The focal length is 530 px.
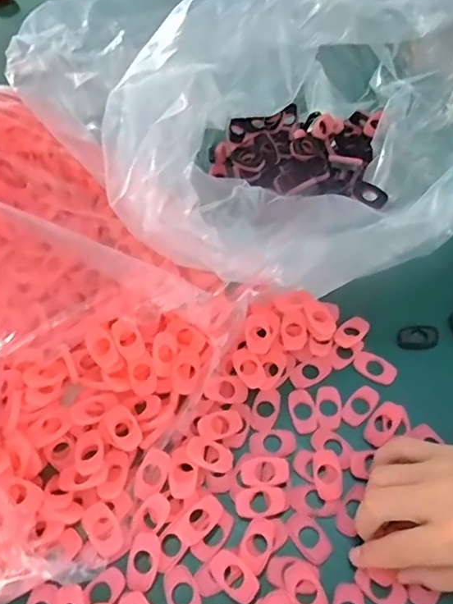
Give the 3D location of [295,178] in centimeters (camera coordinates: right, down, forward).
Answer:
(6.8, -12.1, 50.9)

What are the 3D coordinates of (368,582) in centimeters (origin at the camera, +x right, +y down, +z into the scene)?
(8.7, 17.2, 32.3)

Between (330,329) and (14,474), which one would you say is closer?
(14,474)

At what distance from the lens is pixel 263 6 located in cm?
38.8

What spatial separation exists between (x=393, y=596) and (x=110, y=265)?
294 millimetres

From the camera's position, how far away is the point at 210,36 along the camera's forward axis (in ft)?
1.304

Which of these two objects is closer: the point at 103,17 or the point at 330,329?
the point at 330,329

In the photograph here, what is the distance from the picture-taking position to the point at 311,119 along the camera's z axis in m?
0.544

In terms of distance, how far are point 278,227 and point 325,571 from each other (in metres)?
0.242

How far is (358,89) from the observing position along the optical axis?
22.48 inches

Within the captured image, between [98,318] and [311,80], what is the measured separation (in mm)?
353

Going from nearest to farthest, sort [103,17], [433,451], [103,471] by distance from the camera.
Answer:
[433,451], [103,471], [103,17]

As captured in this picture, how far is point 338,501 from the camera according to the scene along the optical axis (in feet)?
1.148

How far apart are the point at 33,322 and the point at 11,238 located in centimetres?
8.3

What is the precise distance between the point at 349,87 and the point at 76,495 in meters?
0.480

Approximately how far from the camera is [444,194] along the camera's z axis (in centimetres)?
43.6

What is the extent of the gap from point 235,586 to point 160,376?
146 millimetres

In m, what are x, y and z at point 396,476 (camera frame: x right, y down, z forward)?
(0.101, 0.104, 0.311)

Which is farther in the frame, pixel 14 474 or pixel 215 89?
pixel 215 89

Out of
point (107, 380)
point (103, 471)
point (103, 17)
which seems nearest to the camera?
point (103, 471)

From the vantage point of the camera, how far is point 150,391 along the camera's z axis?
393mm

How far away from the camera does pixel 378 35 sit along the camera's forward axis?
0.439m

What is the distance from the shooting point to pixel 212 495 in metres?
0.358
